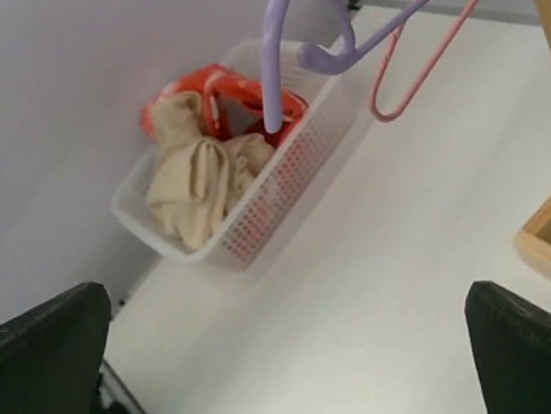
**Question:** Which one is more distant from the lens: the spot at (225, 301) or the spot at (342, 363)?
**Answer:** The spot at (225, 301).

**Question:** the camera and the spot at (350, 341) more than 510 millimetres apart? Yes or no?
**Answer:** Yes.

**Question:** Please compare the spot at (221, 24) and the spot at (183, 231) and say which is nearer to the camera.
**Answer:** The spot at (183, 231).

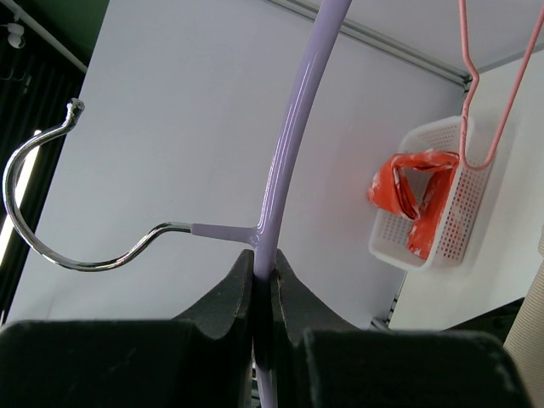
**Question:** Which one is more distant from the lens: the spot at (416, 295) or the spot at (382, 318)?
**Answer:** The spot at (382, 318).

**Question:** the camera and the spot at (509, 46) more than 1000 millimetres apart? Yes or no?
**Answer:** No.

